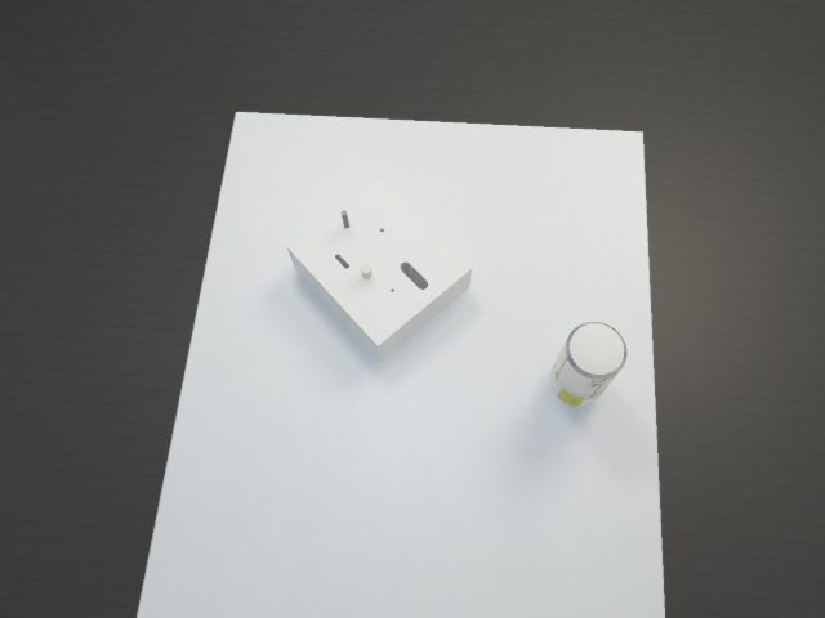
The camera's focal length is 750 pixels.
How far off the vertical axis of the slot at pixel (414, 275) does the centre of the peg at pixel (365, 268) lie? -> About 6 cm
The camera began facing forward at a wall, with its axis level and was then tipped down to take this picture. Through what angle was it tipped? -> About 68°
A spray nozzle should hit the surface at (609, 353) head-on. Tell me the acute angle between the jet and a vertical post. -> About 0°
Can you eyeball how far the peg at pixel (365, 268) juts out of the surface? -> About 2 cm
